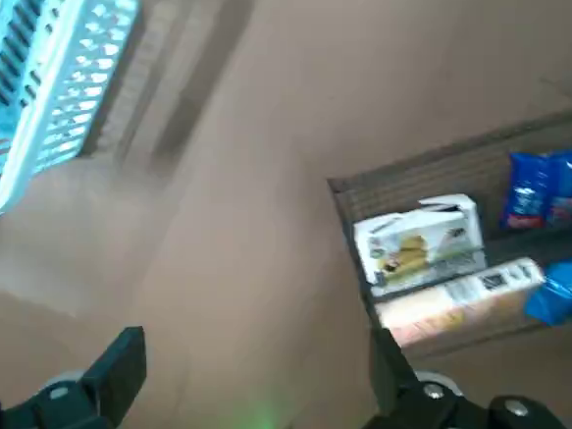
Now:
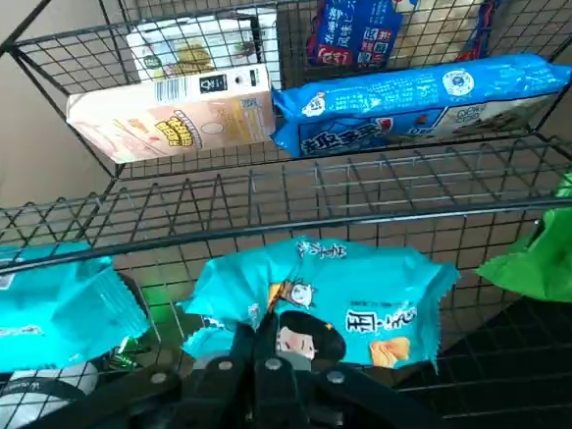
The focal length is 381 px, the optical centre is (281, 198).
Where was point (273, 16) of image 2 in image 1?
[470, 201]
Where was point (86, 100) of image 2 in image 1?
[395, 309]
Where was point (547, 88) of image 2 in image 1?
out of view
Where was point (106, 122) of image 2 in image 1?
[410, 324]
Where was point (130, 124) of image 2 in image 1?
[426, 321]
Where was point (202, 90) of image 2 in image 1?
[488, 288]
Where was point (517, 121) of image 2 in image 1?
out of view
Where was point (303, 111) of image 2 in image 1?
out of view
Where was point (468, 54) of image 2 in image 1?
out of view
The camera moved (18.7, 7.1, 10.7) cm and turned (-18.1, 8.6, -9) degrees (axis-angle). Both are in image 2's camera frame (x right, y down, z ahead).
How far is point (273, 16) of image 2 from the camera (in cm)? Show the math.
Same point in image 1: (470, 201)
Lens distortion: small
Corrected for the turn = (470, 201) rotated by (18.1, -8.6, 9) degrees = (415, 106)
Parallax in x = 415 - 273 = 142 px
Pixels from centre = 415 - 281 = 134 px
Depth = (focal length * move right - pixels from centre * move ahead) / parallax = (381 * 18.7 - 134 * 10.7) / 142 = (7124.7 - 1433.8) / 142 = 5690.9 / 142 = 40.1 cm
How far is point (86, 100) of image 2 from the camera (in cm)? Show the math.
Same point in image 1: (395, 309)
Lens distortion: small
Corrected for the turn = (395, 309) rotated by (18.1, -8.6, 9) degrees = (323, 195)
Parallax in x = 323 - 86 = 237 px
Pixels from centre = 323 - 281 = 42 px
Depth = (focal length * move right - pixels from centre * move ahead) / parallax = (381 * 18.7 - 42 * 10.7) / 237 = (7124.7 - 449.4) / 237 = 6675.3 / 237 = 28.2 cm
